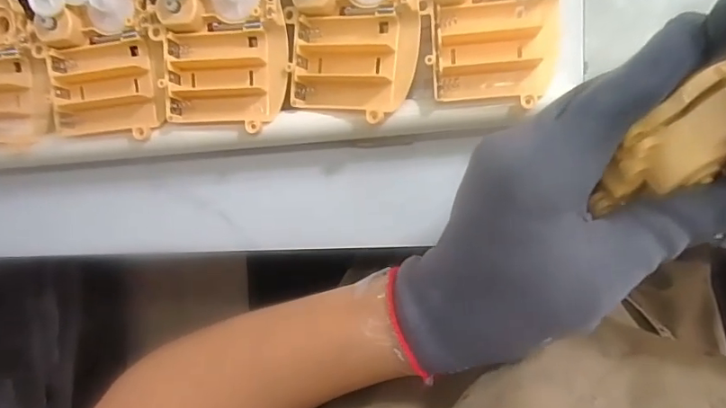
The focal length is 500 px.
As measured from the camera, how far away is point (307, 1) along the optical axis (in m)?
0.28

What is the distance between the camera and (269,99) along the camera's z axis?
29.4cm

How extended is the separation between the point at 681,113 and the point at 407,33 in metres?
0.15

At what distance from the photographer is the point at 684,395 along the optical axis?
0.699 ft

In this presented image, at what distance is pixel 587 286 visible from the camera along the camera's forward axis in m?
0.17

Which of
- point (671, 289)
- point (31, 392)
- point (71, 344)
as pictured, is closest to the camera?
point (671, 289)

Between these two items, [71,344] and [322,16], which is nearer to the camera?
[322,16]

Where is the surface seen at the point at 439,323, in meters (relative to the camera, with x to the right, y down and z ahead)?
(0.029, 0.046, 0.194)

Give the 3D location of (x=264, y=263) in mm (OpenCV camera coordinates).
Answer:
(-101, 61, 505)

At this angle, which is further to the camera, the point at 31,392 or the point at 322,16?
the point at 31,392

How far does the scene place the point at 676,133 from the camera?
0.556 feet

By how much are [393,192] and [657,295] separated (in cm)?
23.4

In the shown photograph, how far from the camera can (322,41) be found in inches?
11.50

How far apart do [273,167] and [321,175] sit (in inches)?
1.19

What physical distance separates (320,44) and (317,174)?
77mm

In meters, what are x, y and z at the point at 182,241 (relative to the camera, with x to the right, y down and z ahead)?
(-0.124, 0.026, 0.340)

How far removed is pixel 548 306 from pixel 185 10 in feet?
0.79

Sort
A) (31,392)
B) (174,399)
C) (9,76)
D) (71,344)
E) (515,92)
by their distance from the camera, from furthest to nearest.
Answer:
(71,344) → (31,392) → (9,76) → (515,92) → (174,399)

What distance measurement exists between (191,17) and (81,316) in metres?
0.88

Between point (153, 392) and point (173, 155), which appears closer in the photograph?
point (153, 392)

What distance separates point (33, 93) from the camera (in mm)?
306

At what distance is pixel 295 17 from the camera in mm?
290

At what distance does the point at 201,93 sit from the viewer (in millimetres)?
294
